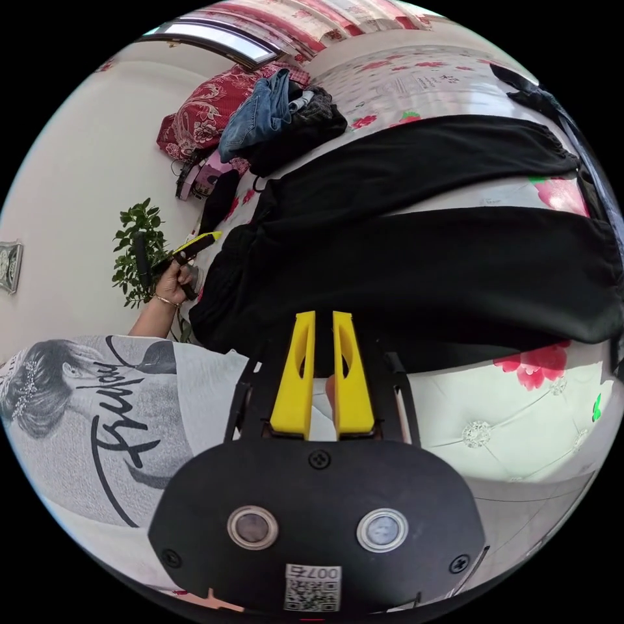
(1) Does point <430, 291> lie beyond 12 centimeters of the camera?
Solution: Yes.
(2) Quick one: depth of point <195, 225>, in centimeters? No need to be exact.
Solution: Roughly 115 centimeters.
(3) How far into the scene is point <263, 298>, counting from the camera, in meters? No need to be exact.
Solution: Maybe 0.42 meters.
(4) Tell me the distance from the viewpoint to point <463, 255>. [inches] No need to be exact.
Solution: 8 inches.
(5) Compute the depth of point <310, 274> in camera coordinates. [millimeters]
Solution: The camera is 347 millimeters from point <310, 274>.
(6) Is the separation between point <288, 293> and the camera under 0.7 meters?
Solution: Yes.
